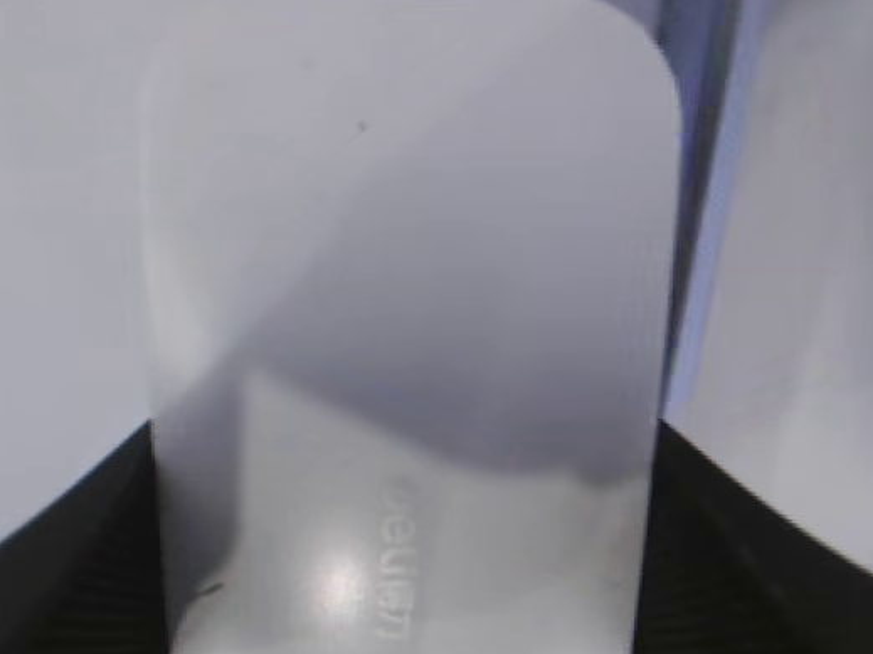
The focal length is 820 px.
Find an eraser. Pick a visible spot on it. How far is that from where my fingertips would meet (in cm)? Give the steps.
Where the fingertips would meet: pixel (398, 463), depth ≈ 12.1 cm
Eraser: pixel (402, 305), depth ≈ 9.4 cm
Ahead = object depth − fingertip depth = 9.4 − 12.1 = -2.7 cm
Right of the fingertips ≈ 0.1 cm
Down from the fingertips ≈ -2.4 cm
Straight-line distance = √(ahead² + right² + down²) = √((-2.7)² + 0.1² + (-2.4)²) = 3.6 cm
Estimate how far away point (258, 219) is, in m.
0.09
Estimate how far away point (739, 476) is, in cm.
18.7
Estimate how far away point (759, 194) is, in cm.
16.8
